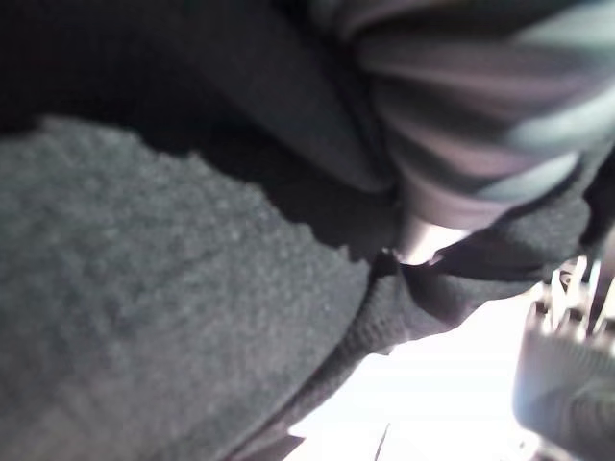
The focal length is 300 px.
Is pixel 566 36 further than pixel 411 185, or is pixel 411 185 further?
pixel 411 185

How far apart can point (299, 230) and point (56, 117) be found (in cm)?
4.5

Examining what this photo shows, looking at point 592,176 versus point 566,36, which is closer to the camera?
point 566,36

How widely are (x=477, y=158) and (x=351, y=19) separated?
0.036 metres

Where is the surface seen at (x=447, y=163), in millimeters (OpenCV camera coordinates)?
(29, -18, 65)

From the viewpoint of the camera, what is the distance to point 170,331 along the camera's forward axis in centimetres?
5.5

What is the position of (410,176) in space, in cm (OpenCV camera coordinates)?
(2.3, -1.7, 7.1)

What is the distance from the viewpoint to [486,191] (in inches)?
2.70

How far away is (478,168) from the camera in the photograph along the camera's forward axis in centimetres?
6.4

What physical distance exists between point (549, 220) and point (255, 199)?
0.259 ft

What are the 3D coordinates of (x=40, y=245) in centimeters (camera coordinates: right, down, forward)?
(-4.1, 0.0, 4.5)

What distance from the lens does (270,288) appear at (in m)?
0.067

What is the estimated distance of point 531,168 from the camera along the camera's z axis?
64 millimetres

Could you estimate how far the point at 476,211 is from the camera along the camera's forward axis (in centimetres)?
7.5

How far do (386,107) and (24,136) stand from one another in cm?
6.2

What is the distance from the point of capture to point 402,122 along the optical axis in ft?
0.207

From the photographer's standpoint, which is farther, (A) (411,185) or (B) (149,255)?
(A) (411,185)

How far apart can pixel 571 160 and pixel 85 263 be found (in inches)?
3.76

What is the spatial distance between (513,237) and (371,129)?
2.09 inches

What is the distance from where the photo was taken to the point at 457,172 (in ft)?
0.215

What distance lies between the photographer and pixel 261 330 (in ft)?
0.223
